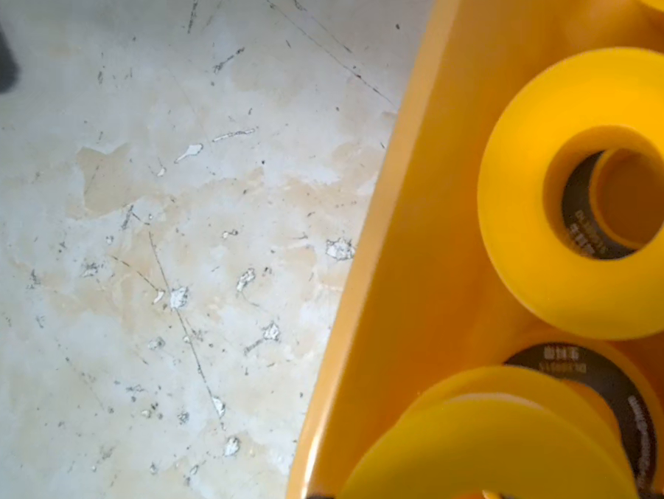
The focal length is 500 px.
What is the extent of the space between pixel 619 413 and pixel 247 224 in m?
0.145

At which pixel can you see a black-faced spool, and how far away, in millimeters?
(608, 379), 111 millimeters

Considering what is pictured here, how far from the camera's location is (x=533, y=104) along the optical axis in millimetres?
98

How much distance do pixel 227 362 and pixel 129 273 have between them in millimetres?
60

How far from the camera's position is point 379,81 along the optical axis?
0.573 ft

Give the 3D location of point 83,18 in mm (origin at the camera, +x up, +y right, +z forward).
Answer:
(96, -105, 257)

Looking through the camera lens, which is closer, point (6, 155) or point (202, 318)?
point (202, 318)

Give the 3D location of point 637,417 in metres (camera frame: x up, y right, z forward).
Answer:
(-0.039, 0.074, 0.107)

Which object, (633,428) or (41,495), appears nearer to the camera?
(633,428)

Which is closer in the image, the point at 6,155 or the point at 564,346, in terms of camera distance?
the point at 564,346

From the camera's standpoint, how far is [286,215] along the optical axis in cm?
19.4

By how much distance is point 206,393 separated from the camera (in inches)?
8.28

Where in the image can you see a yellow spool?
[508,445]

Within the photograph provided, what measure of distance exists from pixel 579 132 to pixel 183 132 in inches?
6.64

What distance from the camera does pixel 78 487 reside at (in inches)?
9.64

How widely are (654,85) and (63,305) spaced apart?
0.248 metres

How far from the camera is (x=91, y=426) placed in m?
0.243

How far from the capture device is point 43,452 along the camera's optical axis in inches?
10.13

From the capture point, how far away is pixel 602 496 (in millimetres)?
65
